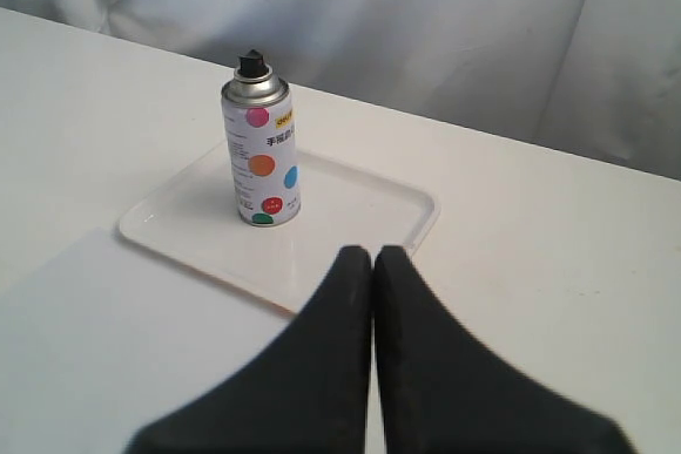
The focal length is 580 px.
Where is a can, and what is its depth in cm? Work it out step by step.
Pixel: (256, 99)
Edge pixels: (228, 142), (293, 133)
Apparent span = √((293 − 228)² + (142 − 133)²) = 66 px
Physical span ≈ 5.5 cm
Depth = focal length × physical span / apparent span = 580 × 5.5 / 66 = 48.3 cm
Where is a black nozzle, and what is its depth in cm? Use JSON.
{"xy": [254, 67], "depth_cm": 46.5}
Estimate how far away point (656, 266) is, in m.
0.52
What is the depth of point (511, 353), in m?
0.44
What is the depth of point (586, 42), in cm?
77.6
